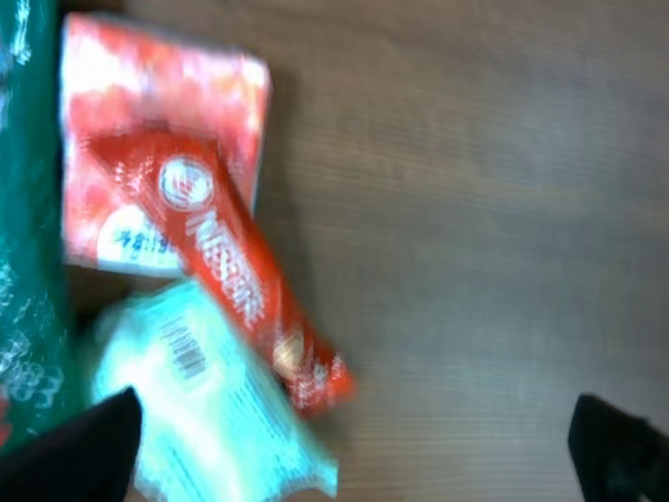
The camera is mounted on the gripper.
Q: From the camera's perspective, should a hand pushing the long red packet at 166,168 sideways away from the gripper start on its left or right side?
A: right
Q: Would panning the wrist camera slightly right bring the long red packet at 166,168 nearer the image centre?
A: no
